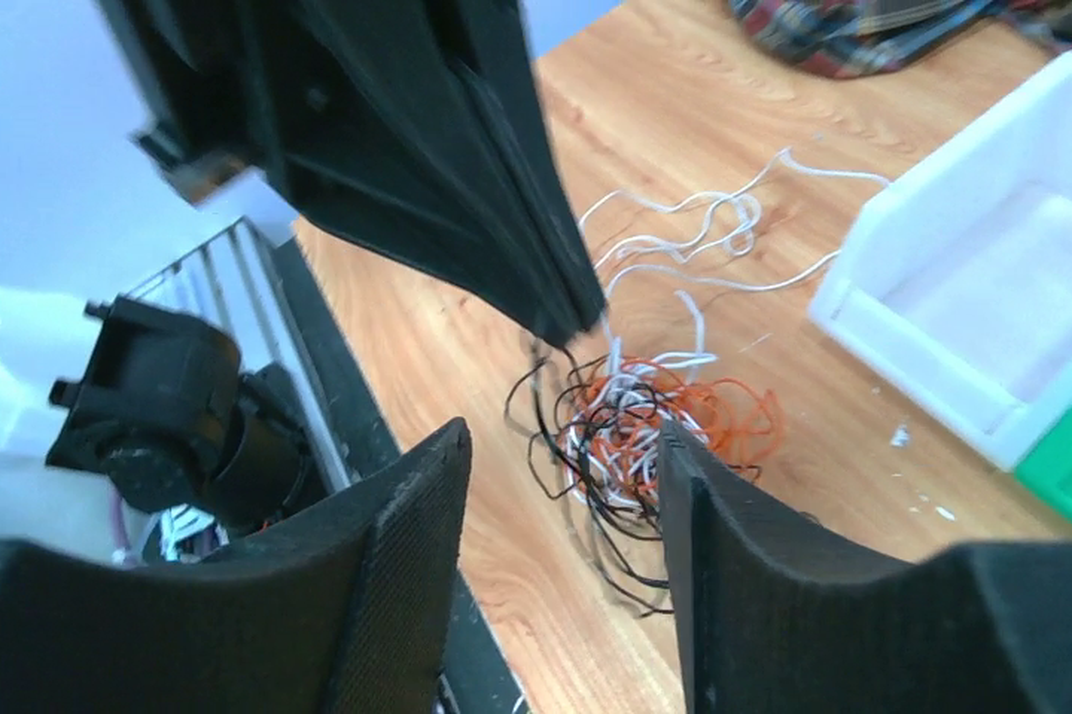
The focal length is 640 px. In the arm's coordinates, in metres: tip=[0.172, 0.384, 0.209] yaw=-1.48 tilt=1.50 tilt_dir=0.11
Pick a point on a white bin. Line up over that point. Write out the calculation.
White bin: pixel (1041, 238)
Going straight down, the gripper lands at: (692, 630)
Error right in the picture ≈ 0.215 m
Error up in the picture ≈ 0.190 m
Picture right, in the arm's axes = (cos(yaw), sin(yaw)) = (cos(-1.48), sin(-1.48)) = (0.091, -0.996)
Picture up, in the arm's axes = (-sin(yaw), cos(yaw)) = (0.996, 0.091)
Move = error right × picture right + error up × picture up = 0.215 × (0.091, -0.996) + 0.190 × (0.996, 0.091) = (0.209, -0.197) m
Target = tip + move = (0.172, 0.384) + (0.209, -0.197) = (0.381, 0.187) m
Distance to move = √(0.209² + (-0.197)²) = 0.287 m
Lined up before moving (within 0.02 m)? 0.287 ≥ 0.02, so no
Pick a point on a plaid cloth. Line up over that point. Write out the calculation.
Plaid cloth: pixel (849, 37)
Going straight down, the gripper lands at: (692, 630)
Error right in the picture ≈ 0.155 m
Error up in the picture ≈ 0.387 m
Picture right, in the arm's axes = (cos(yaw), sin(yaw)) = (cos(-1.48), sin(-1.48)) = (0.091, -0.996)
Picture up, in the arm's axes = (-sin(yaw), cos(yaw)) = (0.996, 0.091)
Move = error right × picture right + error up × picture up = 0.155 × (0.091, -0.996) + 0.387 × (0.996, 0.091) = (0.400, -0.119) m
Target = tip + move = (0.172, 0.384) + (0.400, -0.119) = (0.572, 0.265) m
Distance to move = √(0.400² + (-0.119)²) = 0.417 m
Lined up before moving (within 0.02 m)? 0.417 ≥ 0.02, so no
